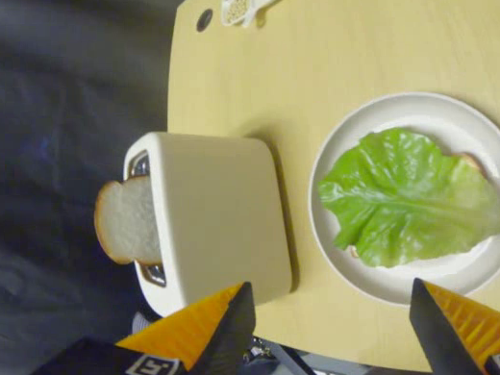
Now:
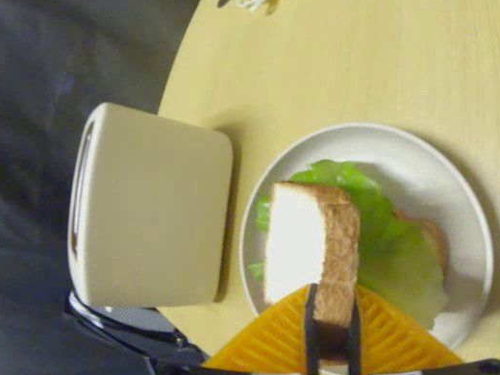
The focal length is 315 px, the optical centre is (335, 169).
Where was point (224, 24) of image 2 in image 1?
[214, 45]
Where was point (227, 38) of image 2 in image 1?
[223, 57]
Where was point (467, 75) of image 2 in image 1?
[455, 44]
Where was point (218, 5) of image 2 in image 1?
[198, 29]
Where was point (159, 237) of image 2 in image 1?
[236, 237]
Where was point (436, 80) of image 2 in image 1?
[432, 53]
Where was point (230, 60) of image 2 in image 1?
[233, 75]
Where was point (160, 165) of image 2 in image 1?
[219, 174]
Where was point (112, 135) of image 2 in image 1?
[170, 154]
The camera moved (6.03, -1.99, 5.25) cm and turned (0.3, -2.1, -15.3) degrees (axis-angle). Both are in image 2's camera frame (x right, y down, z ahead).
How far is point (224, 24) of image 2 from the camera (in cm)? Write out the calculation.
Same point in image 1: (214, 45)
Lens distortion: too large to triangulate
Depth ≈ 47.5 cm
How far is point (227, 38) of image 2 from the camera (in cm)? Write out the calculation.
Same point in image 1: (223, 57)
Lens distortion: too large to triangulate
Depth ≈ 45.2 cm
